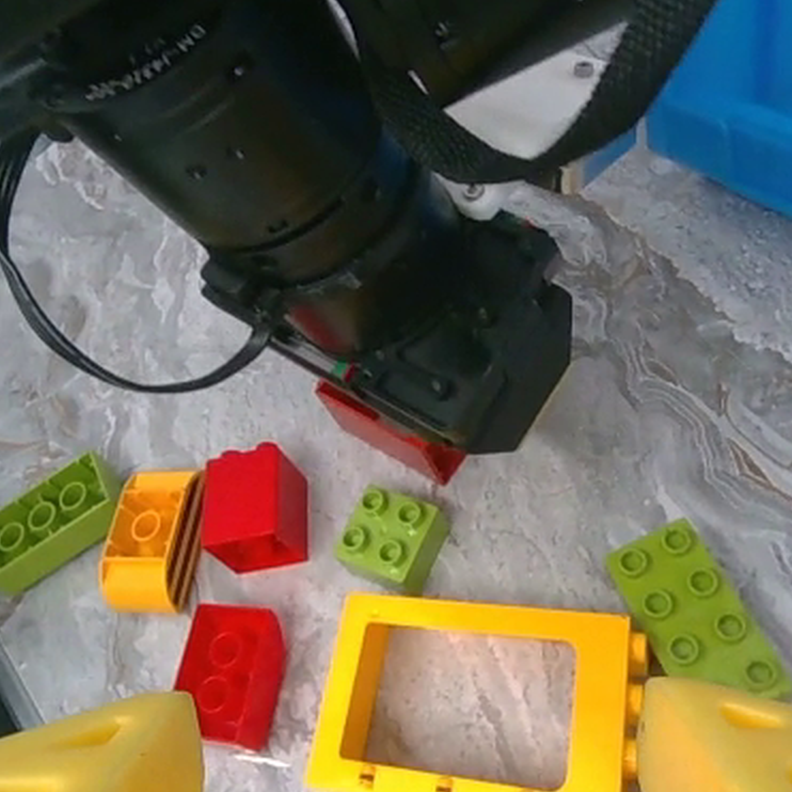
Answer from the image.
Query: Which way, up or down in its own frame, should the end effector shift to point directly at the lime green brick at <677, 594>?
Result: Down.
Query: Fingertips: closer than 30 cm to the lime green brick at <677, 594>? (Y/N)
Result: Y.
